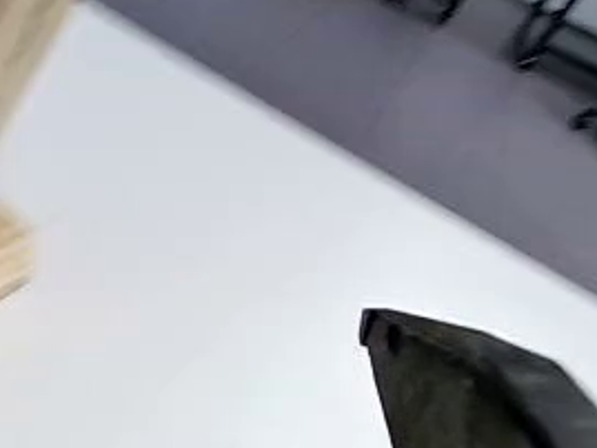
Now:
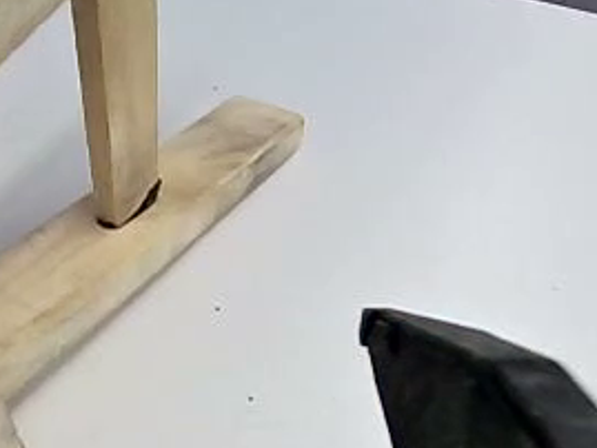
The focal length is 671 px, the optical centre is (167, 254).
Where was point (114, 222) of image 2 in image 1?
out of view
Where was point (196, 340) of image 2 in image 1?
out of view
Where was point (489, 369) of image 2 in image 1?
on the gripper
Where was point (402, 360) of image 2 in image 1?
on the gripper
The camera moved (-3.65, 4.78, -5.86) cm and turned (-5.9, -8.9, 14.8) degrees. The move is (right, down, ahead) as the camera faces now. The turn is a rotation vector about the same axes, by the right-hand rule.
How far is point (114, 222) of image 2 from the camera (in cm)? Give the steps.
Match in image 1: out of view, so can't triangulate
Depth: about 23.5 cm
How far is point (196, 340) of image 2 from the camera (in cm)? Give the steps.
Match in image 1: out of view, so can't triangulate
Depth: about 22.5 cm
